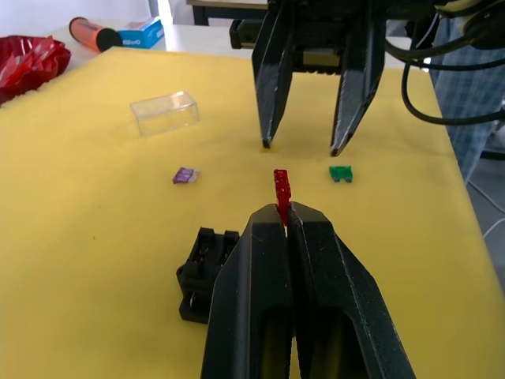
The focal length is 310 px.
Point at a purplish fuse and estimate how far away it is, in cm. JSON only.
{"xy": [183, 176], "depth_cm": 26.2}
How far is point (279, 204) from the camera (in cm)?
9.2
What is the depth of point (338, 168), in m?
0.261
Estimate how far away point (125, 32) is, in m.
0.581
